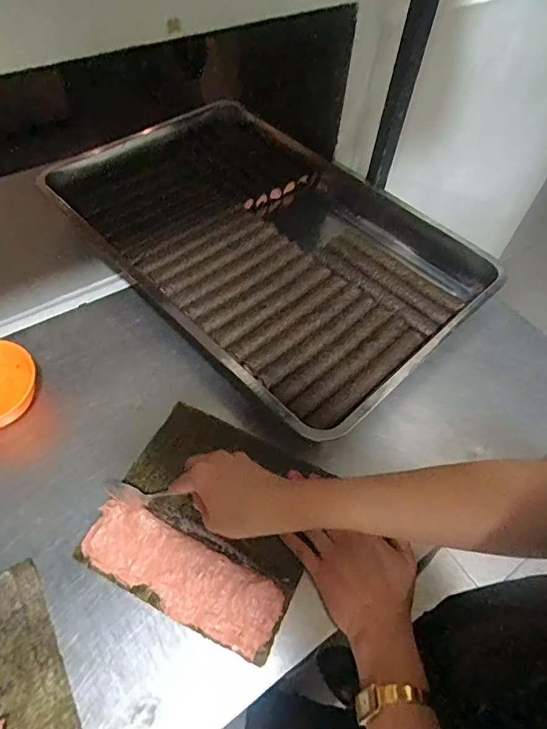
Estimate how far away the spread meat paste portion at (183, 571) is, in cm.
42.3
